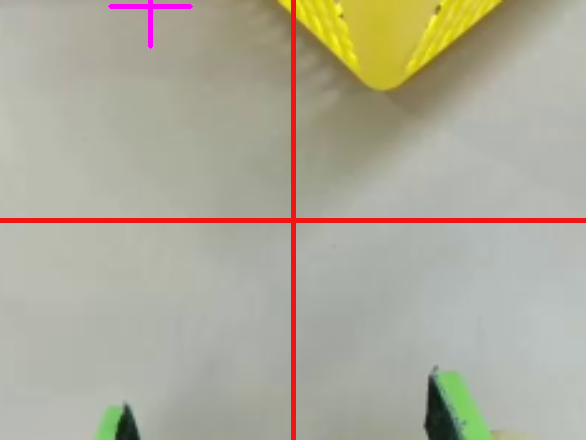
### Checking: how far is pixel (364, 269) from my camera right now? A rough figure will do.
24 cm from the camera.

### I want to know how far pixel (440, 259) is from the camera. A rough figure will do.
Around 24 cm.

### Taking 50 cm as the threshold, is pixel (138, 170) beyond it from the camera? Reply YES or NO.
NO

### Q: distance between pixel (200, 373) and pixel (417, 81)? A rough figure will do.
18 cm

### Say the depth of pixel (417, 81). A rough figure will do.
I'd estimate 26 cm.

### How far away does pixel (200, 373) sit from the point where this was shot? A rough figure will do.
Pixel (200, 373) sits about 24 cm away.

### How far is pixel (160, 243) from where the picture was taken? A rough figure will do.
Estimated at 26 cm.

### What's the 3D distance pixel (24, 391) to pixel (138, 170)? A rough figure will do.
Around 14 cm.

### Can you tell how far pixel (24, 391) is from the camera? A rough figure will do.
I'd say 25 cm.

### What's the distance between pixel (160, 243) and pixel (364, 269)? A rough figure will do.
Roughly 10 cm in a straight line.

